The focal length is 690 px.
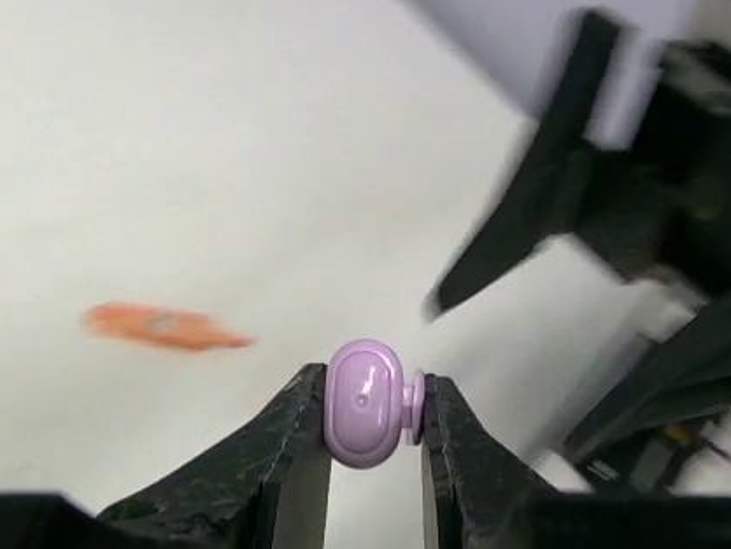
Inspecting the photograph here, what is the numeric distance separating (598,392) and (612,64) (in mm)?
481

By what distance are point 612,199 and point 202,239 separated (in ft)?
1.270

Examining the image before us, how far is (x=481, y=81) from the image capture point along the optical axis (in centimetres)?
85.2

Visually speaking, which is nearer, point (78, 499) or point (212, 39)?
point (78, 499)

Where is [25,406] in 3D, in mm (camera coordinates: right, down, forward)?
(-223, 87, 460)

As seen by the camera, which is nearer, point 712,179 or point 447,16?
point 712,179

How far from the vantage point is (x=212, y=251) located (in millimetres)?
578

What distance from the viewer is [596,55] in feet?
0.765

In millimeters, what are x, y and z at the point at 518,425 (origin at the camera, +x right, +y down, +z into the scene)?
(136, 134, 598)

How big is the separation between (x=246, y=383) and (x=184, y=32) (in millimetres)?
379

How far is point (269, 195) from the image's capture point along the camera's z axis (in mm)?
632

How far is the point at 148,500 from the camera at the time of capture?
0.078 metres

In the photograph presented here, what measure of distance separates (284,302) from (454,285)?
331mm

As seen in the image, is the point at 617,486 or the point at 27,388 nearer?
the point at 27,388

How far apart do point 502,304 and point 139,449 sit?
1.177 ft

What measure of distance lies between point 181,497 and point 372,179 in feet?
2.054

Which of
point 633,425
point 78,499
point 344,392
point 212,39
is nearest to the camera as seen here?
point 344,392

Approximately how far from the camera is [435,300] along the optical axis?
266 mm

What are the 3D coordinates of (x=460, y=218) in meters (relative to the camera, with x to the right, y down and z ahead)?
(0.098, -0.057, 0.710)

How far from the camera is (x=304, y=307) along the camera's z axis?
0.582m

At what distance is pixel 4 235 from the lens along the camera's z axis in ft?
1.704

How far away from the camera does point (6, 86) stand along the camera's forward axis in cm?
59.1

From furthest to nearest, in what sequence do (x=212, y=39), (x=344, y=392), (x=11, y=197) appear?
(x=212, y=39) > (x=11, y=197) > (x=344, y=392)
